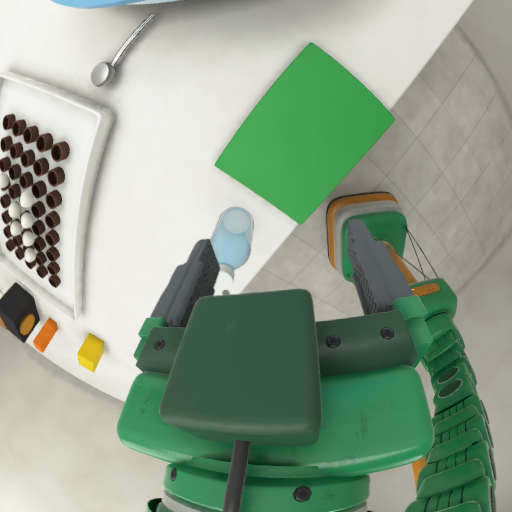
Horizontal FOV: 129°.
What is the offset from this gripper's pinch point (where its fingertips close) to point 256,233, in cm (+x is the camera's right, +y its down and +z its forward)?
(-1.5, -3.8, 30.3)

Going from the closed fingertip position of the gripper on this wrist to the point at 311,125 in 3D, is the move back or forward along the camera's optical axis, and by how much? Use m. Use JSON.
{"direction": "forward", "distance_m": 0.168}

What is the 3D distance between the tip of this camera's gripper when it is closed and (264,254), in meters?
0.33

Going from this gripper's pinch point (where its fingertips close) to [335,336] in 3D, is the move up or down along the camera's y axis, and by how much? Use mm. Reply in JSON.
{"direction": "down", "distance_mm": 32}

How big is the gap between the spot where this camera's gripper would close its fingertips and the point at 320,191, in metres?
0.28

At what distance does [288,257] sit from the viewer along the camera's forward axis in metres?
1.51

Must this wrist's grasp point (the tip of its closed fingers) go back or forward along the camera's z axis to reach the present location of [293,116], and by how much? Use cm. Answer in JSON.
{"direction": "forward", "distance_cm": 16.2}

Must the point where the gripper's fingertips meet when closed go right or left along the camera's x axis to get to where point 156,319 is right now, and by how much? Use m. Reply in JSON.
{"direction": "left", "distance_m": 0.064}

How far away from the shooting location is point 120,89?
29.3 cm

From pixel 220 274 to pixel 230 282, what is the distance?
0.02m

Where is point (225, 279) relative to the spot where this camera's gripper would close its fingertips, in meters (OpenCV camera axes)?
(-0.056, 0.038, 0.139)

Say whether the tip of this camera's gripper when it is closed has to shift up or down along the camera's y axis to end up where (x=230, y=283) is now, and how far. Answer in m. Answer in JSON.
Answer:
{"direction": "down", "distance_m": 0.044}

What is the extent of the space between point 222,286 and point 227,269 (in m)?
0.03

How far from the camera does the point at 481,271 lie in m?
1.46

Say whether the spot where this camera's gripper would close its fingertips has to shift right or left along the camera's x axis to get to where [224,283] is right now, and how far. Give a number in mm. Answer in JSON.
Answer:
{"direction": "left", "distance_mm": 58}

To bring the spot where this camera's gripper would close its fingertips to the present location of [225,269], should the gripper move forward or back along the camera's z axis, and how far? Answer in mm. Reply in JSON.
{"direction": "forward", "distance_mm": 137}

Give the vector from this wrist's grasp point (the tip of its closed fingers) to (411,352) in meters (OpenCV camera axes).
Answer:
(0.029, 0.036, -0.105)

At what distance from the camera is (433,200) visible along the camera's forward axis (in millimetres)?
1200

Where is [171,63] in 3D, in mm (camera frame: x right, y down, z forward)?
(-146, -333, 275)

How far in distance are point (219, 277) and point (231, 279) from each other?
0.02 metres
